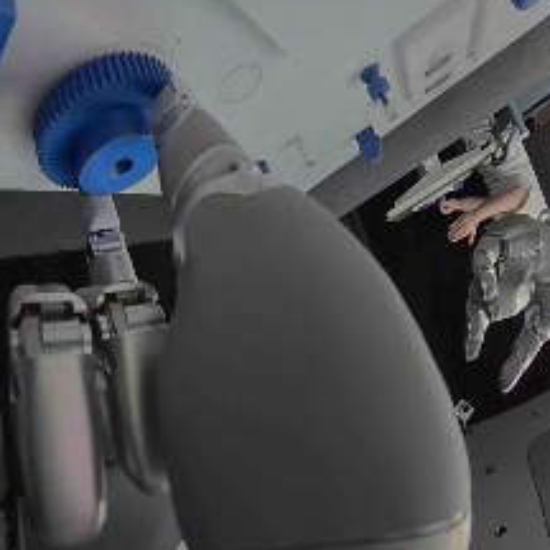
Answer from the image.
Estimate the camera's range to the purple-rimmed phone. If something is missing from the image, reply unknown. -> unknown
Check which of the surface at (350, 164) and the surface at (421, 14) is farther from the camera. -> The surface at (350, 164), by depth.
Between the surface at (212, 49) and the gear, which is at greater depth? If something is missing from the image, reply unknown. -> The surface at (212, 49) is farther.
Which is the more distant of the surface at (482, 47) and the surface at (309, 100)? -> The surface at (482, 47) is further.
